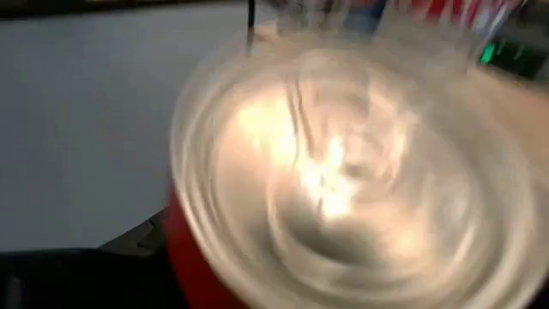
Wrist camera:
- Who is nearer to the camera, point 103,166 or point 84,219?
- Point 84,219.
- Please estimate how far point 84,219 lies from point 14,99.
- About 18.9 cm.
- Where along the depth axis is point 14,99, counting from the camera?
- About 28.3 cm.
